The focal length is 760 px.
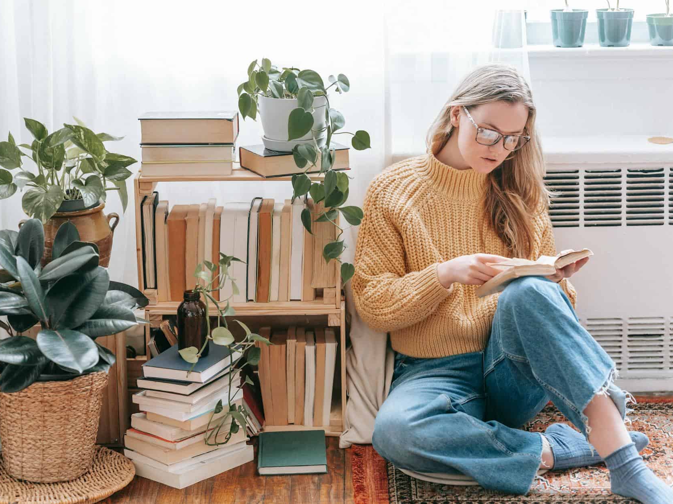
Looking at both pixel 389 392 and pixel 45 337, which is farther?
pixel 389 392

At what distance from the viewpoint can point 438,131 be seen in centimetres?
177

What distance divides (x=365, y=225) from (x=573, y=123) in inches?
30.0

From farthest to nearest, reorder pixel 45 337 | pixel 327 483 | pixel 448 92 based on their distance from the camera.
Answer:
pixel 448 92 > pixel 327 483 > pixel 45 337

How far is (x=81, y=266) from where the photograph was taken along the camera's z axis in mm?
1512

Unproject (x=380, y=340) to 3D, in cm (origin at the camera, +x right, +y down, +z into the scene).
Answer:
(11, 22, 190)

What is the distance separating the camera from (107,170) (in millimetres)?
1675

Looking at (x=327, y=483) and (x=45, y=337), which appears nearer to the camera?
(x=45, y=337)

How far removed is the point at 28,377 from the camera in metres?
1.48

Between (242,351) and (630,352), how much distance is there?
3.47 ft

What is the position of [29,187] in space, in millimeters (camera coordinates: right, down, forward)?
(-799, -167, 1962)

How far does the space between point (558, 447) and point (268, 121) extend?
970 millimetres

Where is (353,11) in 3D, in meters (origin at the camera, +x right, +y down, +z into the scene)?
(0.04, -0.60, 1.90)

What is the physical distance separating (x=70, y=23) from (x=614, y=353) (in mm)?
1655

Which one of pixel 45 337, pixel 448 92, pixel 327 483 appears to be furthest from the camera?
pixel 448 92

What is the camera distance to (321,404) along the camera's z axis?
188 centimetres

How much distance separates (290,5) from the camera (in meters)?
1.90

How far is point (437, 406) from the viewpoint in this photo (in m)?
1.60

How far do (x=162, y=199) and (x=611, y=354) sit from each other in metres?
1.28

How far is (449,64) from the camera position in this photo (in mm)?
1944

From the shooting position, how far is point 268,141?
173cm

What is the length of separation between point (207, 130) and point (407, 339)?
676 millimetres

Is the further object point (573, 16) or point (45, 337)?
point (573, 16)
